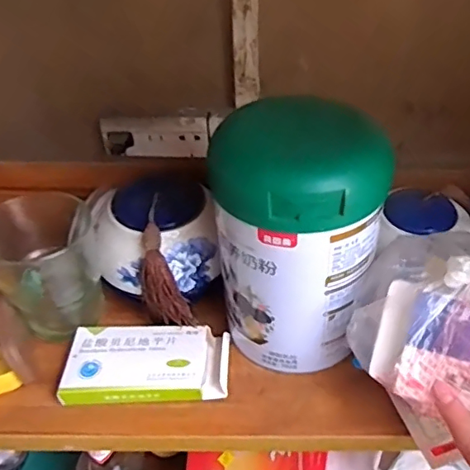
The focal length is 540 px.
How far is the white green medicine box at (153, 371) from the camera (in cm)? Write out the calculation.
Endpoints: (64, 367), (229, 361)
Actual size ≈ 13.9 cm
Size in pixels = √((229 - 64)² + (367 - 361)²) = 165 px
Depth = focal length · actual size / size in pixels = 540 · 13.9 / 165 = 45.5 cm
